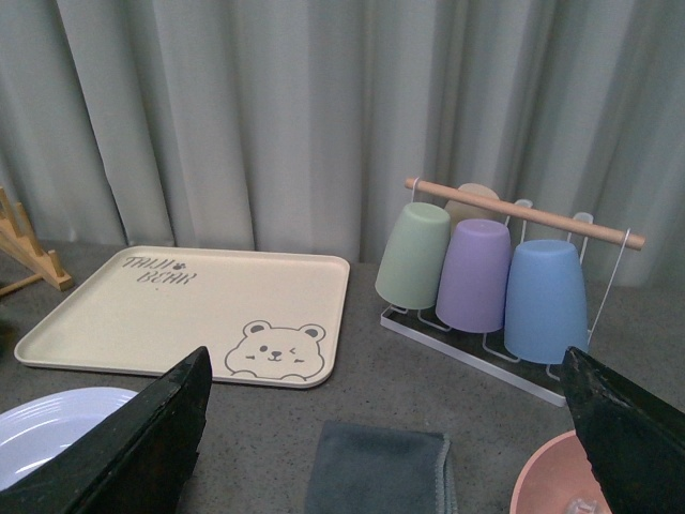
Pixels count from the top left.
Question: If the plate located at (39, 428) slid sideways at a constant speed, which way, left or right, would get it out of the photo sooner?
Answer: left

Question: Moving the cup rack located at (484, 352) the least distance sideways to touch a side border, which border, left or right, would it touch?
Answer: right

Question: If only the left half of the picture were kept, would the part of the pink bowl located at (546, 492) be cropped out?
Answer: yes

